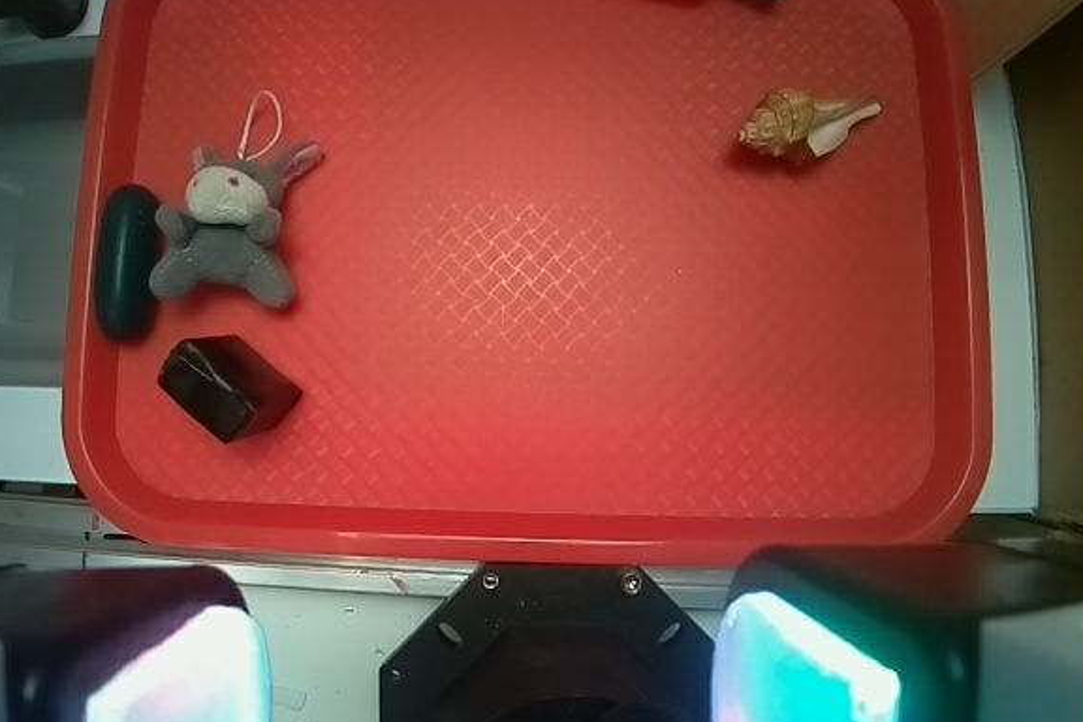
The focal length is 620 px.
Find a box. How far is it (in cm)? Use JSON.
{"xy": [230, 386], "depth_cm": 23.3}
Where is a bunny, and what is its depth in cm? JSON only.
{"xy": [230, 222], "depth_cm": 25.3}
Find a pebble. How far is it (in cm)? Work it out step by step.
Position in the image: (128, 262)
Edges: (120, 341), (134, 187)
Size in pixels = √((134 - 120)² + (341 - 187)²) = 155 px
Physical size ≈ 7.0 cm
Depth = focal length × physical size / size in pixels = 620 × 7.0 / 155 = 28.0 cm
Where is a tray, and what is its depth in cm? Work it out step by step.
Position in the image: (536, 487)
Edges: (78, 243), (982, 243)
Size in pixels = 982 - 78 = 904 px
Physical size ≈ 41.0 cm
Depth = focal length × physical size / size in pixels = 620 × 41.0 / 904 = 28.1 cm
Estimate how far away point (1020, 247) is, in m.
0.282
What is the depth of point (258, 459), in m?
0.279
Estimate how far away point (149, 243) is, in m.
0.276
